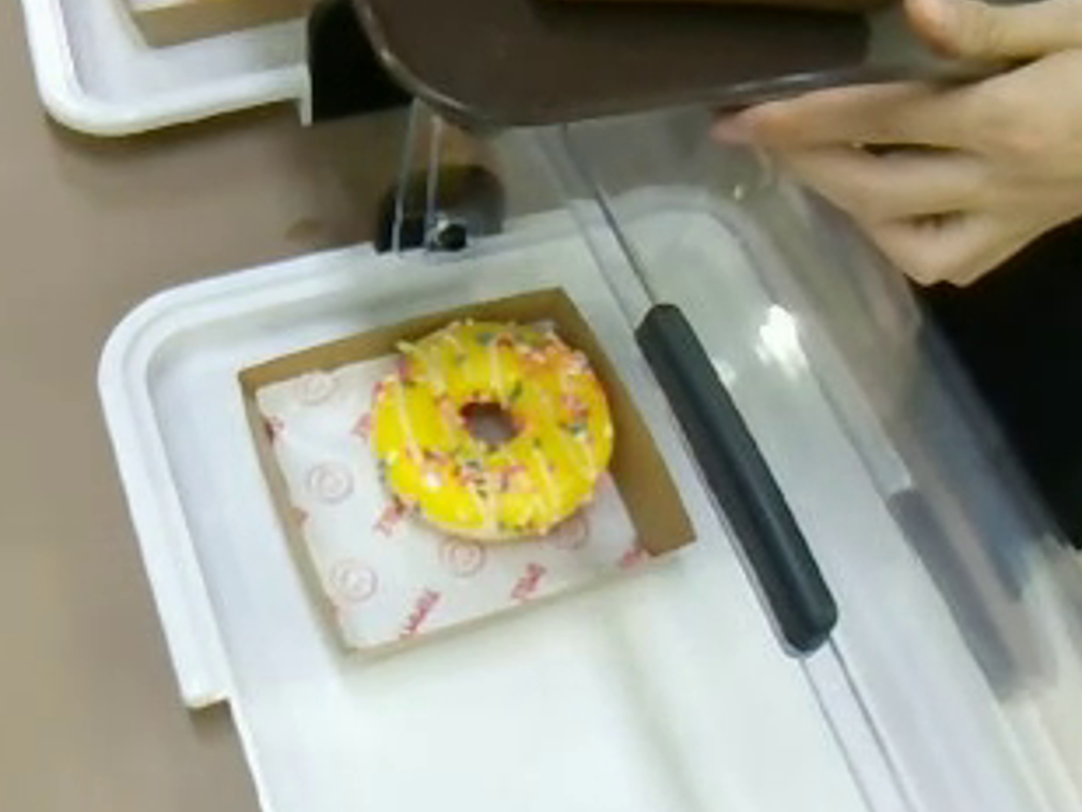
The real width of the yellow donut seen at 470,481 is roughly 9.3 cm.
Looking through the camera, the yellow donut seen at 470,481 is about 48.0 cm away.
